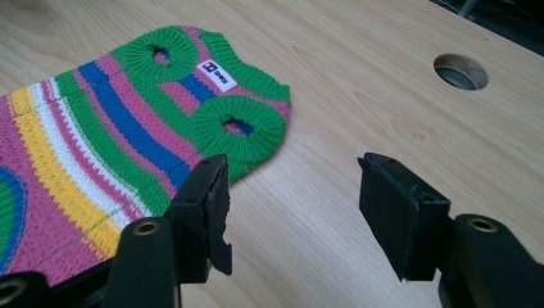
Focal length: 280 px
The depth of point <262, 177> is 19.2 cm.
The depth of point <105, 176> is 17.9 cm.
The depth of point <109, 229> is 16.4 cm.
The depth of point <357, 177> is 19.7 cm.
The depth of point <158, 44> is 24.6 cm.
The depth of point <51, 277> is 14.8 cm.
